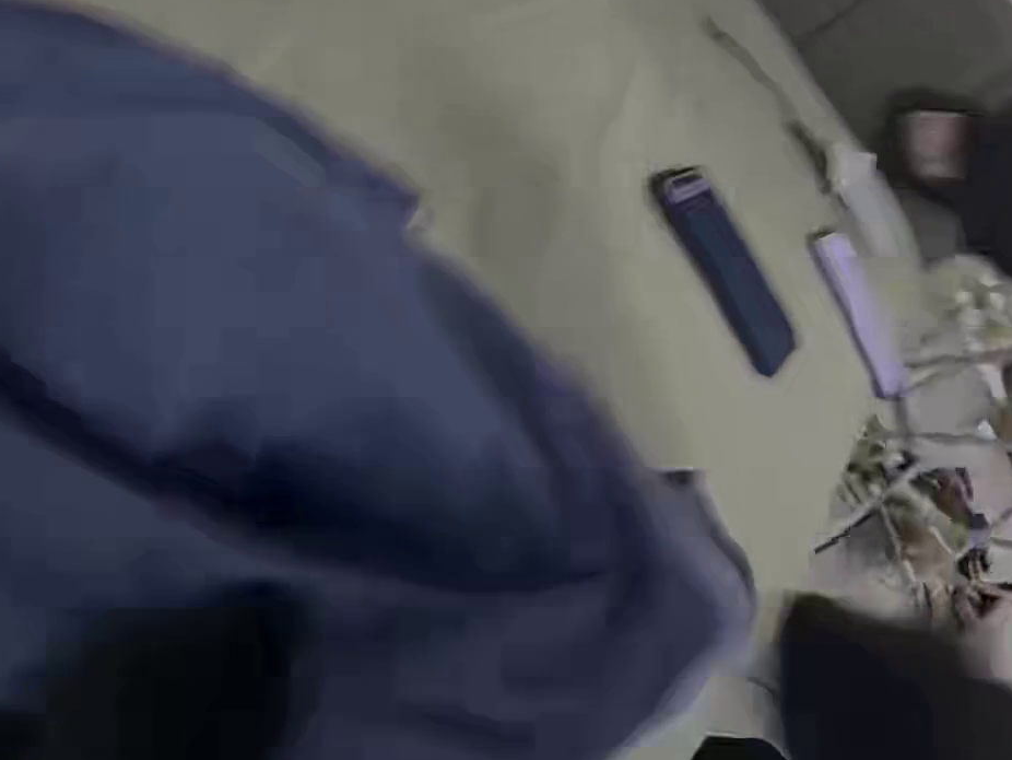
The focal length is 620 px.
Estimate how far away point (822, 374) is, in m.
0.409
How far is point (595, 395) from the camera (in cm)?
26.2
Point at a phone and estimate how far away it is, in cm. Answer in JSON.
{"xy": [684, 196], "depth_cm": 36.9}
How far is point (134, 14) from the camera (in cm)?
18.8
